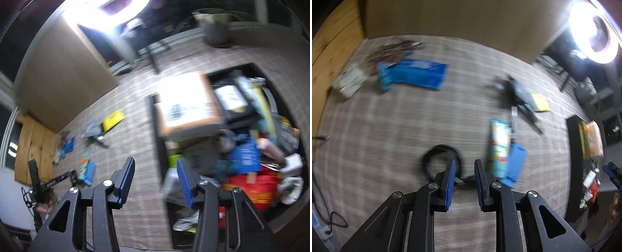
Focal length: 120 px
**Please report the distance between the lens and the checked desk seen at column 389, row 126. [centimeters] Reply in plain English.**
The distance from the camera to the checked desk seen at column 389, row 126 is 14.9 cm.

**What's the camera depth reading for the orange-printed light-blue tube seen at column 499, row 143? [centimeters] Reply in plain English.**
The photo places the orange-printed light-blue tube seen at column 499, row 143 at a depth of 18.1 cm.

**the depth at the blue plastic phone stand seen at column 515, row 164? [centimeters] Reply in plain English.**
The blue plastic phone stand seen at column 515, row 164 has a depth from the camera of 18.5 cm.

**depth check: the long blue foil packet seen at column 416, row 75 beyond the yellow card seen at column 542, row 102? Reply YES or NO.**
NO

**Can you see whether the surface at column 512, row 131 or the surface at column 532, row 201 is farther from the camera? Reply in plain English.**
Comparing how far the surface at column 512, row 131 and the surface at column 532, row 201 are from the camera, the farther is the surface at column 512, row 131.

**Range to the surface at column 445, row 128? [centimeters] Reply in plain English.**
The surface at column 445, row 128 is at a depth of 17.3 cm.

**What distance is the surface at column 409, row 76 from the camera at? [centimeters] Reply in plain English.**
Relative to the camera, the surface at column 409, row 76 sits at a depth of 17.6 cm.

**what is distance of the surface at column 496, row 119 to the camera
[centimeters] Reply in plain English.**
The range from the camera to the surface at column 496, row 119 is 20.2 cm.

